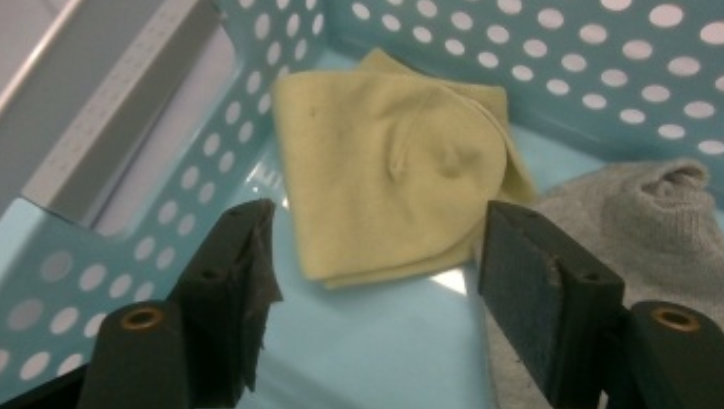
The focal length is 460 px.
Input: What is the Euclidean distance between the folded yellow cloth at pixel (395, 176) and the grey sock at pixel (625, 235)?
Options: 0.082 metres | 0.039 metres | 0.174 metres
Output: 0.082 metres
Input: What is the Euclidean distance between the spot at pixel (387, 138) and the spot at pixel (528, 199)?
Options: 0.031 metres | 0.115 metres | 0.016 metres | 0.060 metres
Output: 0.060 metres
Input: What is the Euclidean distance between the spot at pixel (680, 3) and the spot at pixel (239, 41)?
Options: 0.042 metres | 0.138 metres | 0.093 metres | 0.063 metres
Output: 0.138 metres
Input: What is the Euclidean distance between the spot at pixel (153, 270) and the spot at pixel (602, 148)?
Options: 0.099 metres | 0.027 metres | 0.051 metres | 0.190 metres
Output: 0.190 metres
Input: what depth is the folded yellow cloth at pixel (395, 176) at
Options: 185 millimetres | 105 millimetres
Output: 185 millimetres
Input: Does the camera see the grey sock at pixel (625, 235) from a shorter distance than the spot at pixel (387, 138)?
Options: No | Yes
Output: Yes
